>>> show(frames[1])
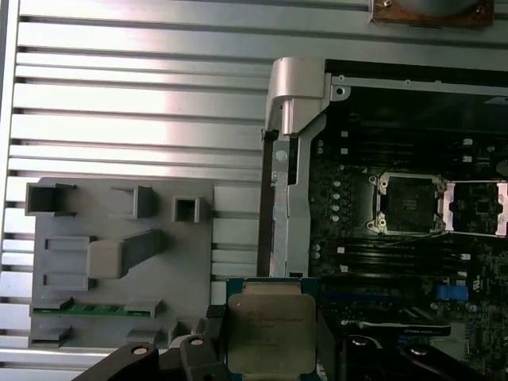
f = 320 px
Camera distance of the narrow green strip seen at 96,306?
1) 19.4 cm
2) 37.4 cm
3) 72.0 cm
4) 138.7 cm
2
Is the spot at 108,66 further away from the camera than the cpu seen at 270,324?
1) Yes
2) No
1
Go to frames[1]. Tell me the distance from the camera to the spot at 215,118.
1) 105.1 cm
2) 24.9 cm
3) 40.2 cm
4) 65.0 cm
3
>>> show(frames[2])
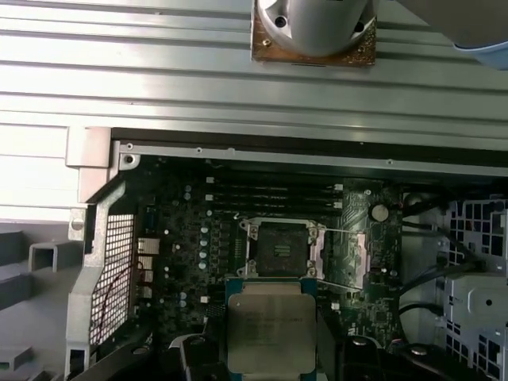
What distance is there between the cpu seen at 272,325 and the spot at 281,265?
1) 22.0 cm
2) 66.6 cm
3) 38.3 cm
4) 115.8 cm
1
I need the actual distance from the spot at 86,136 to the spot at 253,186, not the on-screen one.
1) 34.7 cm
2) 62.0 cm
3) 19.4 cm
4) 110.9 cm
3
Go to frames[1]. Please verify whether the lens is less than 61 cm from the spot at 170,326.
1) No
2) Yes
2
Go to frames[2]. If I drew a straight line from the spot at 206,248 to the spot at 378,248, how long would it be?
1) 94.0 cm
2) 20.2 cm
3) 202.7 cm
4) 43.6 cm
2
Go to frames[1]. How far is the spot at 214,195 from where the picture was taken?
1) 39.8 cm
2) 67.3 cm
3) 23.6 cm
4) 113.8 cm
1
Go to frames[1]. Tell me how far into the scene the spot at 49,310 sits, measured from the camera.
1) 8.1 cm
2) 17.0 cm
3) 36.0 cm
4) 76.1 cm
3
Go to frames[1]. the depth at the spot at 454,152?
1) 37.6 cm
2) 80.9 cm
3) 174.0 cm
1
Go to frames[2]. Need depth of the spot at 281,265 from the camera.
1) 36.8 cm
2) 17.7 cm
1
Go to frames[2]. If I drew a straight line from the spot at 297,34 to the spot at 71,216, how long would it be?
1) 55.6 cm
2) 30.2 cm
2
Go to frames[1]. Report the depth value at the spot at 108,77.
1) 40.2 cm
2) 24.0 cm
1
